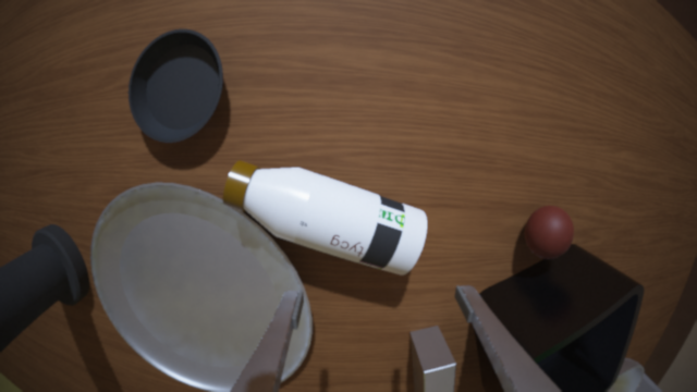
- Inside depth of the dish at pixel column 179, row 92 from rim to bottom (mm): 13mm
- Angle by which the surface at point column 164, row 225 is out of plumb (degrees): 90 degrees
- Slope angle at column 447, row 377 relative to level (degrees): 0 degrees
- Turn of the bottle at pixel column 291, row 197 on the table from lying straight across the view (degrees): 20 degrees
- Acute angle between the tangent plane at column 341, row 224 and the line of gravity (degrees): 79 degrees
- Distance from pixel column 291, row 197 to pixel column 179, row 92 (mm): 118mm
